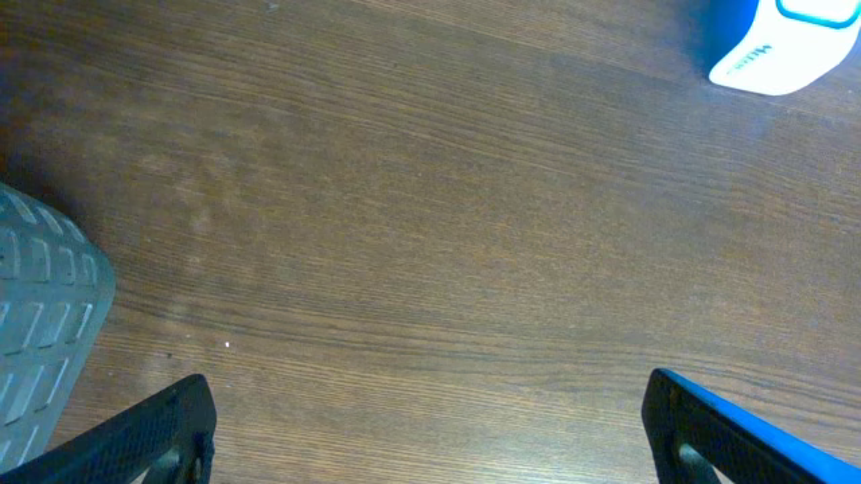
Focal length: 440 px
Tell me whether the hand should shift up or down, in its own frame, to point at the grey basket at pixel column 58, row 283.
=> down
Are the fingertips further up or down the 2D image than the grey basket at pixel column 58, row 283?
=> down
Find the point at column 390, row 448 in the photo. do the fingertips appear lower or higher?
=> higher
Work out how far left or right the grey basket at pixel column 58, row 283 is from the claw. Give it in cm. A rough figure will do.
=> left by 18 centimetres
